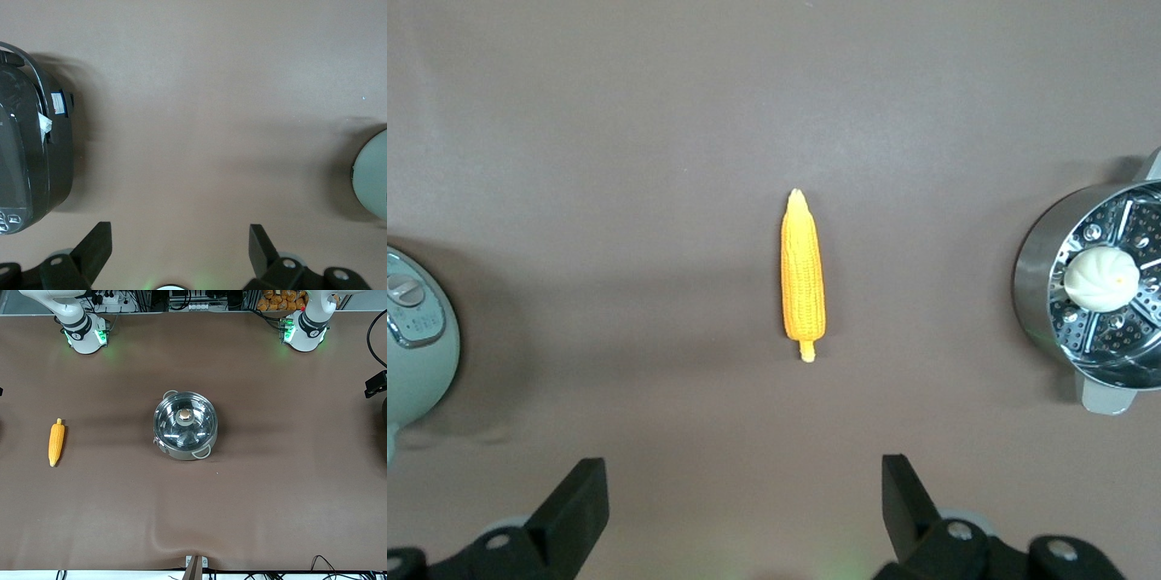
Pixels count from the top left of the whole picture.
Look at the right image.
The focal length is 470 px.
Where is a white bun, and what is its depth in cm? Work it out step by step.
Position in the image: (1098, 275)
Opposite edges: (1101, 247), (1101, 312)
Apparent size = 312 - 247 = 65 px
Actual size ≈ 7.9 cm
Distance from the camera = focal length · actual size / apparent size = 470 · 7.9 / 65 = 57.1 cm
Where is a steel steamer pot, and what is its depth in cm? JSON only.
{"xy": [1048, 290], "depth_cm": 51.3}
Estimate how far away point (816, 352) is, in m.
0.605
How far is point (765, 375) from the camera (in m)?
0.611
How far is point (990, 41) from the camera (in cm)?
53.2
